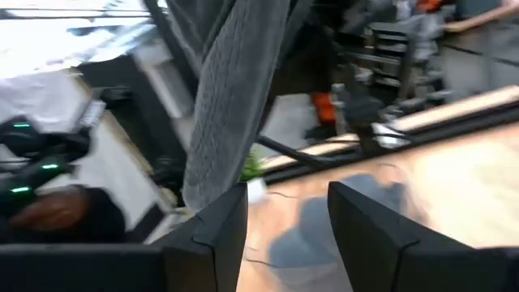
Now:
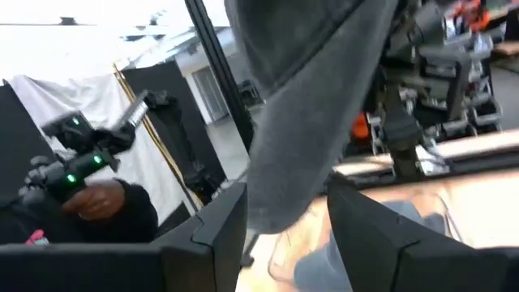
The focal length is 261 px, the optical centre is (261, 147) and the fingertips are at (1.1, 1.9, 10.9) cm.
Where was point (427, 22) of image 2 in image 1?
[380, 0]
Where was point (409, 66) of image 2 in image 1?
[361, 42]
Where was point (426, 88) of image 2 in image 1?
[378, 64]
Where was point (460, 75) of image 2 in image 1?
[410, 51]
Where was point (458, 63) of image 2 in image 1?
[408, 39]
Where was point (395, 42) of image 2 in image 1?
[350, 19]
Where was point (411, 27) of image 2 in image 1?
[364, 5]
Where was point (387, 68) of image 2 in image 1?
[340, 45]
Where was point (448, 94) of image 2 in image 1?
[400, 70]
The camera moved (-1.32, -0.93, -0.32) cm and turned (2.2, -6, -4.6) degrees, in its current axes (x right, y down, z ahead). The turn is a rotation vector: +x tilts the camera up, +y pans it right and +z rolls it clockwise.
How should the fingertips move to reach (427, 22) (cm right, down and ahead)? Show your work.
In image 1: (380, 0)
Lens distortion: small
Corrected for the turn = (380, 0) rotated by (-2.2, 6, 4.6) degrees = (424, 16)
Shift in y = 16 − 22 = -6 px, too small to triangulate
Depth ≈ 26.5 cm
Right of the camera ≈ 17.1 cm
Down from the camera ≈ -12.9 cm
From the fingertips = (right, down, depth) − fingertips = (17.1, -12.9, 26.5) − (1.1, 1.9, 10.9) = (16.0, -14.8, 15.6) cm
Between the fingers? no
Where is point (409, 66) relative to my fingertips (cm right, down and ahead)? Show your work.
In image 1: (361, 42)
Lens distortion: small
Corrected for the turn = (361, 42) rotated by (-2.2, 6, 4.6) degrees = (400, 58)
Shift in x = 400 − 409 = -9 px, too small to triangulate
Depth ≈ 22.1 cm
Right of the camera ≈ 12.7 cm
Down from the camera ≈ -6.9 cm
From the fingertips = (right, down, depth) − fingertips = (12.7, -6.9, 22.1) − (1.1, 1.9, 10.9) = (11.6, -8.8, 11.2) cm
Between the fingers? no
